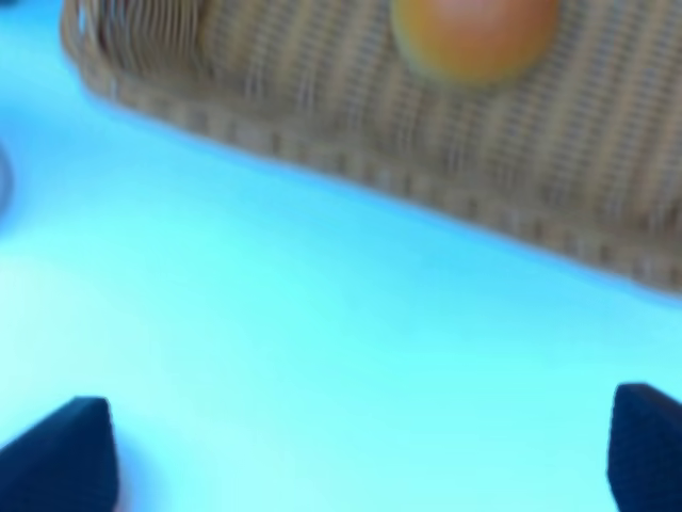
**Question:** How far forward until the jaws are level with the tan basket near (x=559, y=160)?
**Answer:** It's 19 centimetres.

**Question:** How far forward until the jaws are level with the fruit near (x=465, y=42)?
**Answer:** It's 17 centimetres.

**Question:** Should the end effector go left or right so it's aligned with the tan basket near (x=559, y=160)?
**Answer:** Looks like right.

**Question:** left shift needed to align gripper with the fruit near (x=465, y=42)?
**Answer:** no

